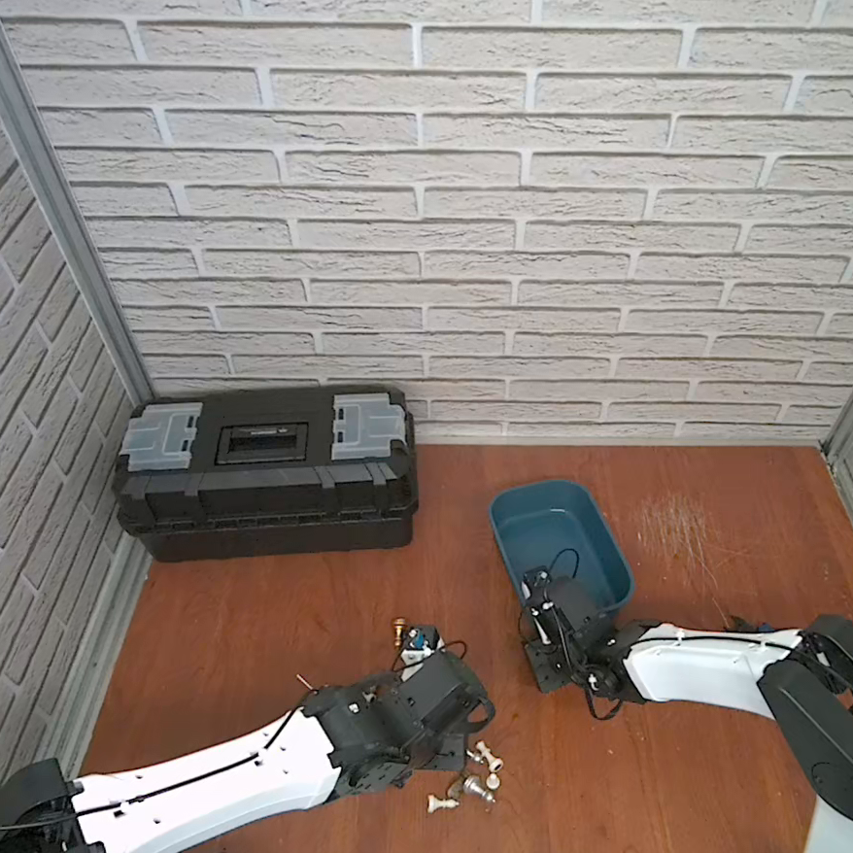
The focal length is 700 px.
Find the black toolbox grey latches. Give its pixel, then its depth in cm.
(293, 471), 95.4 cm
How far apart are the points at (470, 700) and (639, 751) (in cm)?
36.8
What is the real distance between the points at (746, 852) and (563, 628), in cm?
35.4
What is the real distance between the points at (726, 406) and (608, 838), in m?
0.74
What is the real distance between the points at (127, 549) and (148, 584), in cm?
13.0
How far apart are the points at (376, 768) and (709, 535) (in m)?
0.73
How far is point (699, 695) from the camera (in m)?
0.62
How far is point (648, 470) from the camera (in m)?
1.20
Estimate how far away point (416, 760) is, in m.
0.65
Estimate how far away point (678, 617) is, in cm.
101.7
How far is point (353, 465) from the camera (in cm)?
95.7
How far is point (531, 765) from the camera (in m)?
0.88
